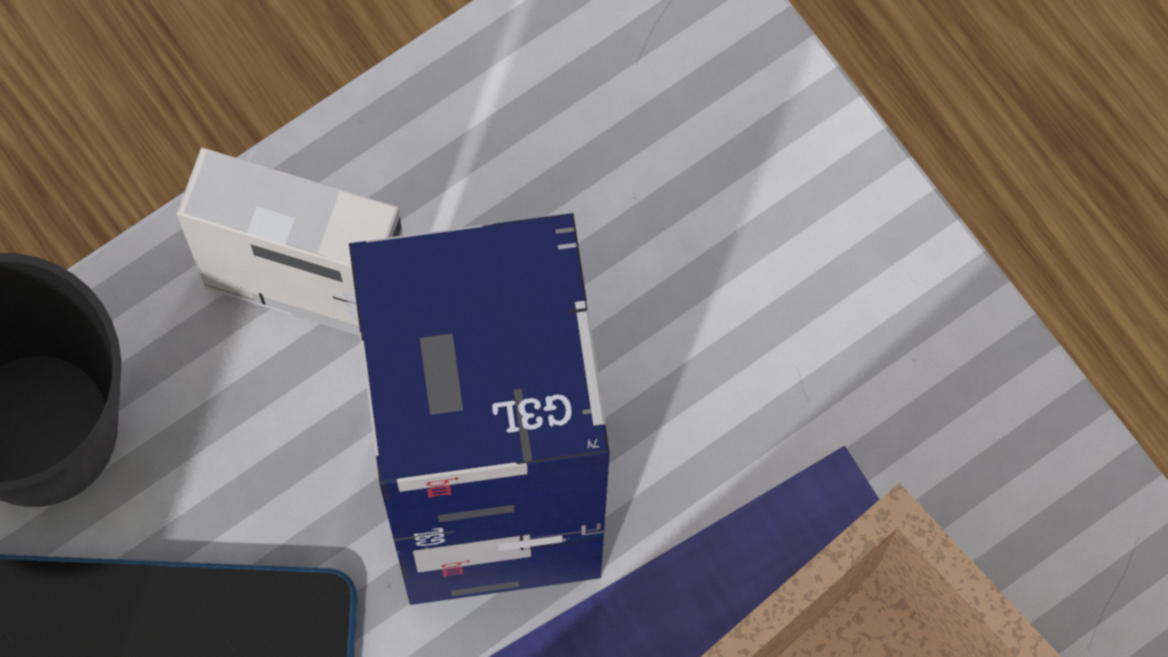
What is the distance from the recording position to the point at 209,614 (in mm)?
1071

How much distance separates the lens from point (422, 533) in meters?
0.969

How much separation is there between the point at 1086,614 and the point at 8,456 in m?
0.392

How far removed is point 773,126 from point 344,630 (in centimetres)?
24.9

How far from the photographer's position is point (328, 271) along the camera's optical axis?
3.400 feet

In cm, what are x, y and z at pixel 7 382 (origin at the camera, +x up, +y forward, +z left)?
(-2.0, 109.8, 21.0)

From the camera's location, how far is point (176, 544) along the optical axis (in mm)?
1086

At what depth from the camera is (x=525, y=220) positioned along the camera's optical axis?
919 millimetres

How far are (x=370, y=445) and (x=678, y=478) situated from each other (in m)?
0.113

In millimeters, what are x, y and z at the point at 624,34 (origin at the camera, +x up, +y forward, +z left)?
(111, 1142, -15)

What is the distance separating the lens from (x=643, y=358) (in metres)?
1.107

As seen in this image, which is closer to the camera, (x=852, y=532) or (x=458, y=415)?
(x=458, y=415)

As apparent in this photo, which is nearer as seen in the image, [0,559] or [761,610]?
[761,610]

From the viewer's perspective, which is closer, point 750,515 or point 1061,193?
point 750,515

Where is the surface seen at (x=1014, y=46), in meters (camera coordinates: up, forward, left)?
(0.189, 2.017, -0.288)

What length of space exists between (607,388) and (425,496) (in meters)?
0.195

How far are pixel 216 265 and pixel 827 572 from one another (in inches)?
9.68

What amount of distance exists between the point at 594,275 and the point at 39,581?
230mm

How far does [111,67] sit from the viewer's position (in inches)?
79.04

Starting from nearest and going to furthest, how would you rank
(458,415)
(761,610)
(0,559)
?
1. (458,415)
2. (761,610)
3. (0,559)

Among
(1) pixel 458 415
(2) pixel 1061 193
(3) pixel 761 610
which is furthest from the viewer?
(2) pixel 1061 193

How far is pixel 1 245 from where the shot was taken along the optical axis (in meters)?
1.973

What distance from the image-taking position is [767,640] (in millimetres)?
1002
